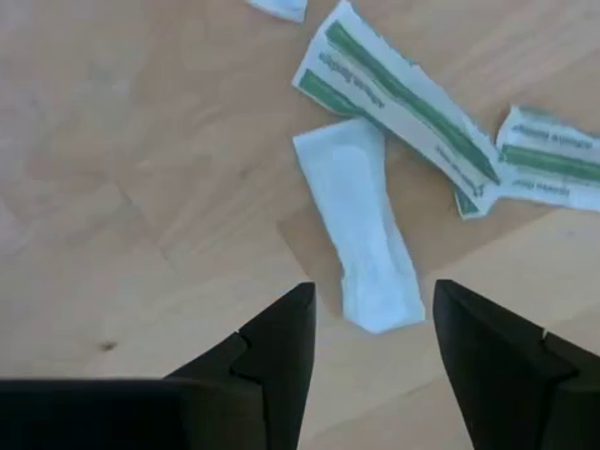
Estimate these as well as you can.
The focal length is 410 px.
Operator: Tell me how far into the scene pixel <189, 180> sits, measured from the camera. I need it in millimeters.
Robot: 159
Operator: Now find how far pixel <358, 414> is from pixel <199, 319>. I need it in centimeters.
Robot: 8
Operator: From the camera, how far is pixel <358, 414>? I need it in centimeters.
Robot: 18
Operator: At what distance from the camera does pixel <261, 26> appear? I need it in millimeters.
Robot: 144
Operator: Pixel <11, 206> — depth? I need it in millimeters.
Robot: 167
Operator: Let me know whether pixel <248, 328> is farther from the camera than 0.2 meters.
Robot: no
